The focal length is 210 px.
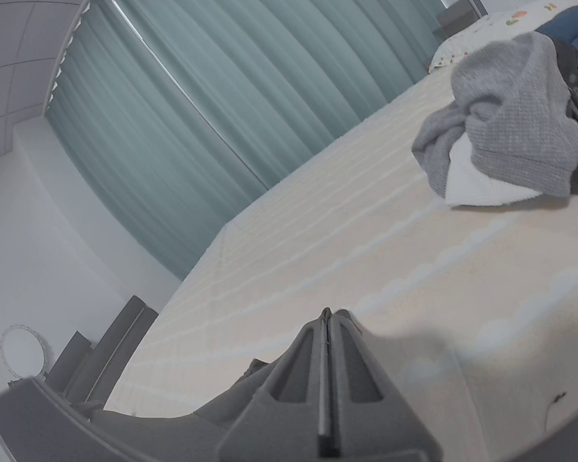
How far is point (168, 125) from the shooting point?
4.602 ft

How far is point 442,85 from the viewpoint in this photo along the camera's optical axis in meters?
0.452

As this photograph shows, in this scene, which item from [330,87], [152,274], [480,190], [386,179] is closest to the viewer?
[480,190]

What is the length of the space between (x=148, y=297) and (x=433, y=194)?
2600mm

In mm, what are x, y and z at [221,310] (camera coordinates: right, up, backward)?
(-140, -162, -424)

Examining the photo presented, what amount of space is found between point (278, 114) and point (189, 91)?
666mm

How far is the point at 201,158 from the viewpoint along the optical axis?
1512 millimetres

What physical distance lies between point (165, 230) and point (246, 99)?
150.0 centimetres

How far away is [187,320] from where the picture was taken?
1.772 feet

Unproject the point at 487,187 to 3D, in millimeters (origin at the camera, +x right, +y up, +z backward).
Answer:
(164, 33, -129)

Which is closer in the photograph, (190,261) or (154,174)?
(154,174)

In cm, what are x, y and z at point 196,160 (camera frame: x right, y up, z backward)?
(-71.7, 51.7, -152.8)

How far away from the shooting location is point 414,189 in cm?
25.1

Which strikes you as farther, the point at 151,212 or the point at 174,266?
the point at 174,266

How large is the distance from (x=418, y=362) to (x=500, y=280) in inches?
3.19

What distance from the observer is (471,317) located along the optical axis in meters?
0.107

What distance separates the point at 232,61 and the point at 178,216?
1.375 m

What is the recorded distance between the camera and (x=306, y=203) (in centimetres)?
53.8

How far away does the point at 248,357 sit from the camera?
25.3 cm

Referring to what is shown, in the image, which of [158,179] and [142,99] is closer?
[142,99]

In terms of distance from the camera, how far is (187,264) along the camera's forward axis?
89.64 inches

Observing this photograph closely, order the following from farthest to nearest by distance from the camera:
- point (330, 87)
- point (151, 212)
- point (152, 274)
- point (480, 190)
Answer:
point (152, 274) → point (151, 212) → point (330, 87) → point (480, 190)

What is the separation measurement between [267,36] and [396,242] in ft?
4.587
